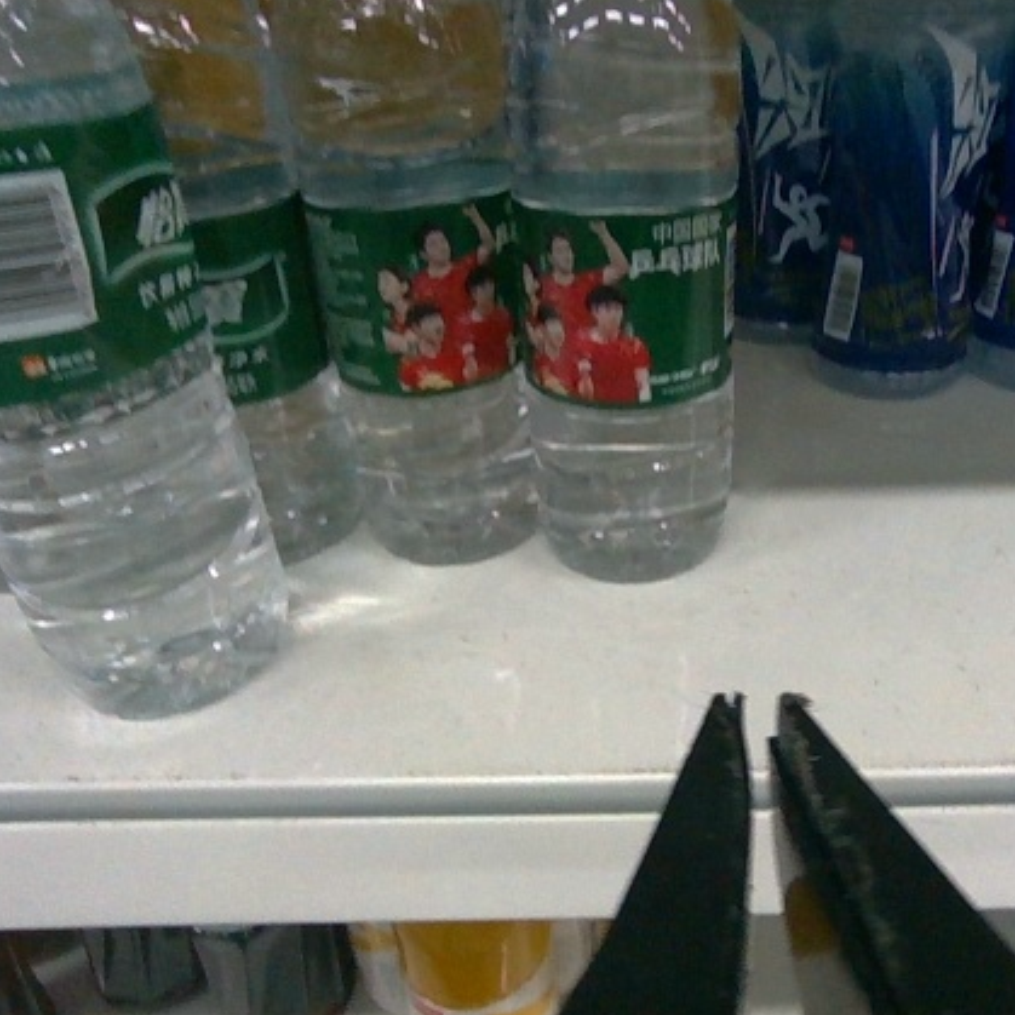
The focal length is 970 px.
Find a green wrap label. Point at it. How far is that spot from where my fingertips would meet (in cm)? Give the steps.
Where the fingertips would meet: at (736, 729), depth ~ 10.1 cm
Green wrap label: at (25, 250), depth ~ 18.5 cm
Forward = object depth - fingertip depth = 18.5 - 10.1 = 8.4 cm
Right of the fingertips ~ -12.9 cm
Down from the fingertips ~ -7.3 cm
Straight-line distance = sqrt(forward**2 + right**2 + down**2) = sqrt(8.4**2 + (-12.9)**2 + (-7.3)**2) = 17.0 cm
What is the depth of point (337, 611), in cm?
29.6
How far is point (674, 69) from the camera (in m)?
0.231
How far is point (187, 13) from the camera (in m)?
0.236
